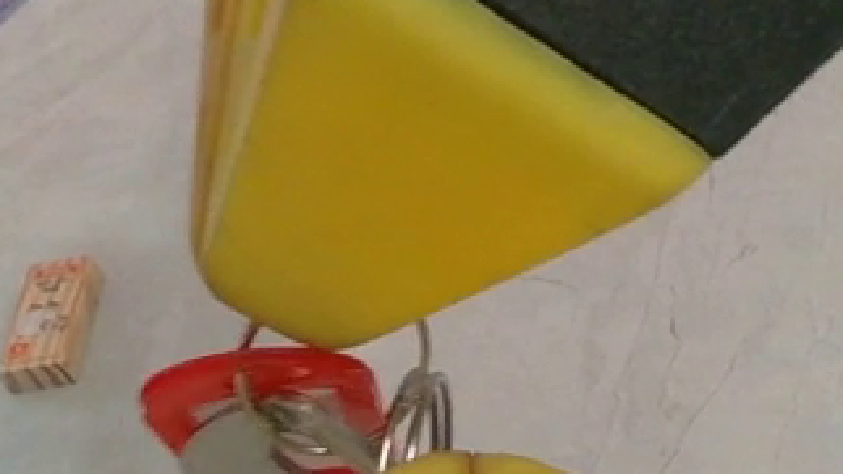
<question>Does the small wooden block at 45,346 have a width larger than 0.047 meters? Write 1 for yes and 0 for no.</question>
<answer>0</answer>
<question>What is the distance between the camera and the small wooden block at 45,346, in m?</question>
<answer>About 0.417 meters</answer>
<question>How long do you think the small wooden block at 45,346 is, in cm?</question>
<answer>About 6.0 centimeters</answer>
